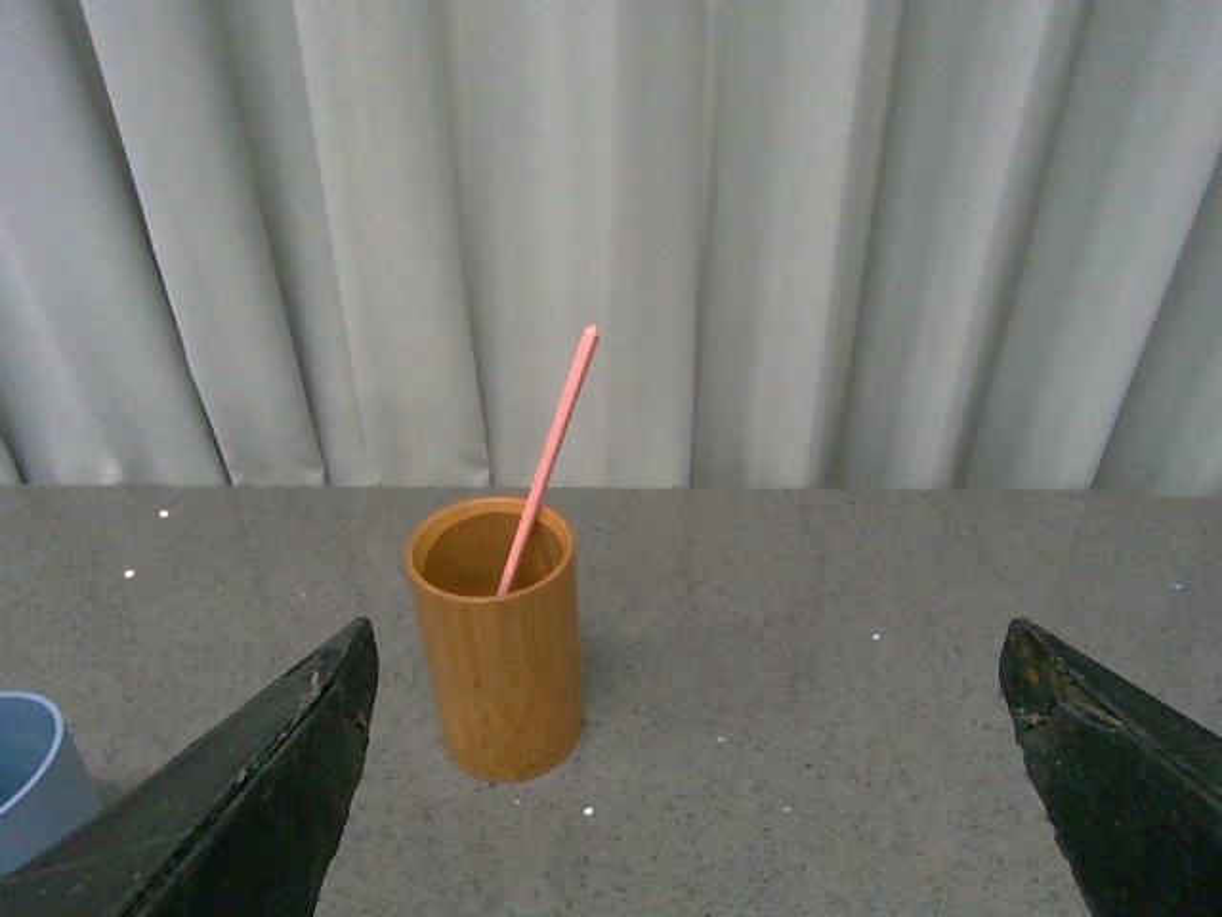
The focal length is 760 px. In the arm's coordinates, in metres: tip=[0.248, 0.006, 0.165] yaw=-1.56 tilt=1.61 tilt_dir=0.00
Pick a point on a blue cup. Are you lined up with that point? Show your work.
Blue cup: pixel (48, 793)
Where the gripper would land if it went straight down: below the image
Gap right in the image ≈ -0.237 m
Gap up in the image ≈ 0.126 m
Image right, in the arm's axes = (cos(yaw), sin(yaw)) = (cos(-1.56), sin(-1.56)) = (0.011, -1.000)
Image up, in the arm's axes = (-sin(yaw), cos(yaw)) = (1.000, 0.011)
Move = gap right × image right + gap up × image up = -0.237 × (0.011, -1.000) + 0.126 × (1.000, 0.011) = (0.123, 0.238) m
Target = tip + move = (0.248, 0.006) + (0.123, 0.238) = (0.371, 0.244) m
Distance to move = √(0.123² + 0.238²) = 0.268 m
Lined up (within 0.02 m)? 0.268 ≥ 0.02, so no
